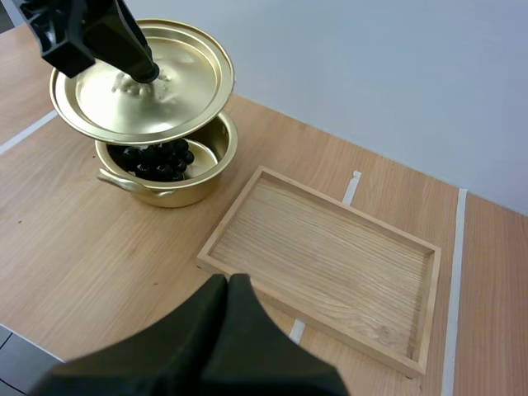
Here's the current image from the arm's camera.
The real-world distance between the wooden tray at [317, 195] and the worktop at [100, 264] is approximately 27.2 centimeters.
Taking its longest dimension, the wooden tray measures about 25.8 centimeters.
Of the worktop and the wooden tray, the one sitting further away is the wooden tray.
